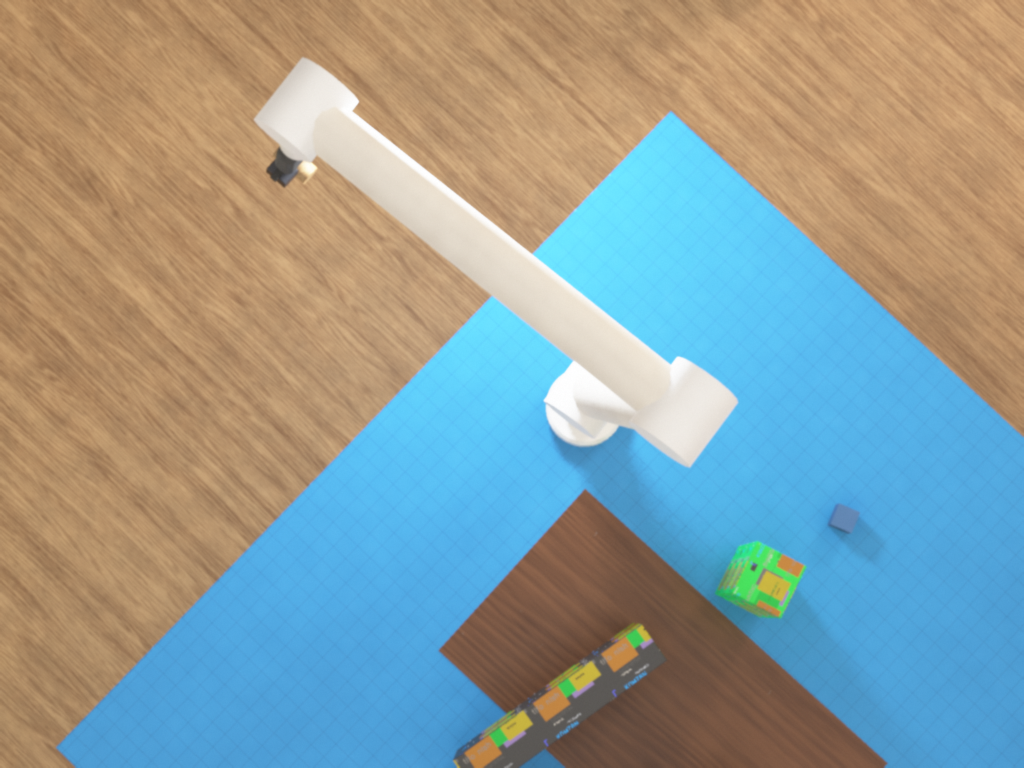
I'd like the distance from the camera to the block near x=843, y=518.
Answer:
Roughly 2.60m.
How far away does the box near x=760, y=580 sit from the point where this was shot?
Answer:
Roughly 2.42m.
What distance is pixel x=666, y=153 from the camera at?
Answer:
Roughly 2.69m.
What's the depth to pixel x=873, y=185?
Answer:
Roughly 3.48m.
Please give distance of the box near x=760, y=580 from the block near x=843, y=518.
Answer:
Roughly 0.24m.
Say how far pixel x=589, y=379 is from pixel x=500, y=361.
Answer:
Roughly 0.31m.
